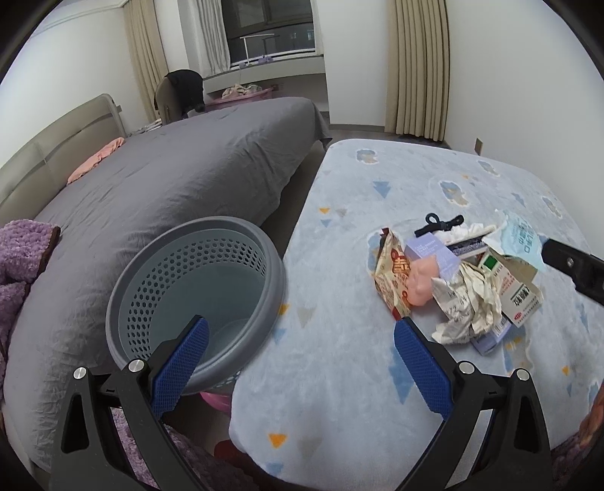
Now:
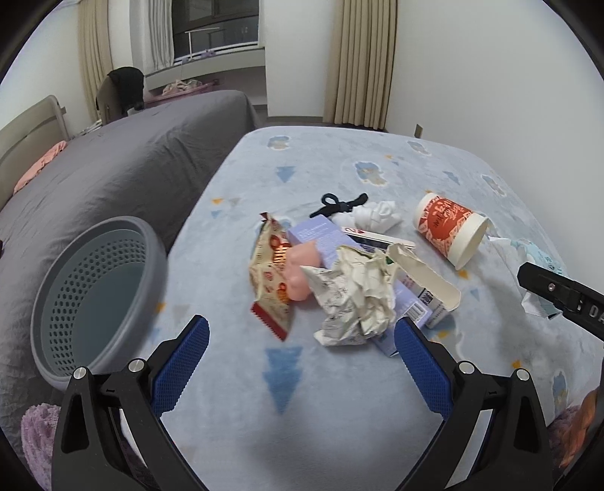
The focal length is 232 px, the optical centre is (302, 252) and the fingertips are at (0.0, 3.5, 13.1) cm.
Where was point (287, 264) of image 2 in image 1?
[412, 274]
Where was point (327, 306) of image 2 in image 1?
[452, 310]
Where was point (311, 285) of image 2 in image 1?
[435, 293]
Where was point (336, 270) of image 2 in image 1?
[459, 282]
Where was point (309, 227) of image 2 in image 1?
[423, 243]
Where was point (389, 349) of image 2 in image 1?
[484, 347]
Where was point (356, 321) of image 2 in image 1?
[469, 323]
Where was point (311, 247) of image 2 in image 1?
[433, 261]
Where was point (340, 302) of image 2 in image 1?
[463, 308]
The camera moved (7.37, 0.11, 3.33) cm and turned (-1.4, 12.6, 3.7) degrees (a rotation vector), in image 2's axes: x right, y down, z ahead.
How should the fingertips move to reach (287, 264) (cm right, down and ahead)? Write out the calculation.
Match in image 1: (412, 274)
Lens distortion: too large to triangulate
Depth ~ 19.1 cm
Right of the camera = (x - centre x) * depth / focal length = (287 - 302) * 19.1 / 232 = -1.2 cm
Down from the camera = (y - centre y) * depth / focal length = (264 - 252) * 19.1 / 232 = 1.0 cm
From the fingertips = (right, down, depth) - fingertips = (-1.2, 1.0, 19.1) - (0.0, 3.5, 13.1) = (-1.2, -2.5, 6.0) cm
Between the fingers? no
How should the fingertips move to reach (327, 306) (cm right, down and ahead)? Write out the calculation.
Match in image 1: (452, 310)
Lens distortion: too large to triangulate
Depth ~ 15.4 cm
Right of the camera = (x - centre x) * depth / focal length = (327 - 302) * 15.4 / 232 = 1.7 cm
Down from the camera = (y - centre y) * depth / focal length = (306 - 252) * 15.4 / 232 = 3.6 cm
From the fingertips = (right, down, depth) - fingertips = (1.7, 3.6, 15.4) - (0.0, 3.5, 13.1) = (1.7, 0.1, 2.3) cm
Between the fingers? no
